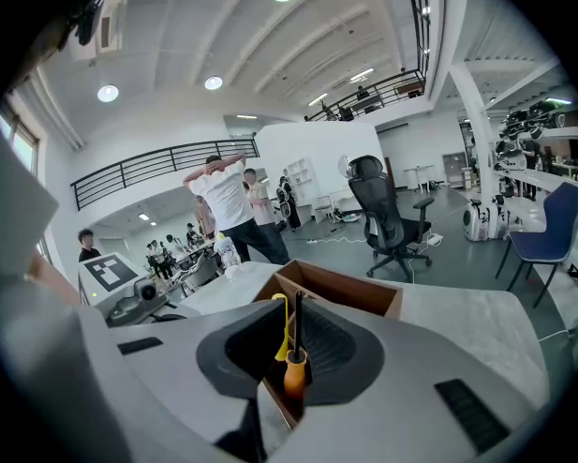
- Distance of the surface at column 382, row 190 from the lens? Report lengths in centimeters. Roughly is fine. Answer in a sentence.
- The surface at column 382, row 190 is at a depth of 90 centimeters.
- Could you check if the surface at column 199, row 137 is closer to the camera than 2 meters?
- no
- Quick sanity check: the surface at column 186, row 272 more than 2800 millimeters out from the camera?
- no
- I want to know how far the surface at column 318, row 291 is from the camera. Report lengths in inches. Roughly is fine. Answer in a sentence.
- The surface at column 318, row 291 sits 10 inches from the camera.
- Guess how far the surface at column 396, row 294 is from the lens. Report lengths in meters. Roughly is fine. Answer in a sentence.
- Relative to the camera, the surface at column 396, row 294 sits at a depth of 0.12 meters.
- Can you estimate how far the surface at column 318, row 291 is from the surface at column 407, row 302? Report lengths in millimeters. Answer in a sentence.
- The surface at column 407, row 302 and the surface at column 318, row 291 sit about 234 millimeters from each other.
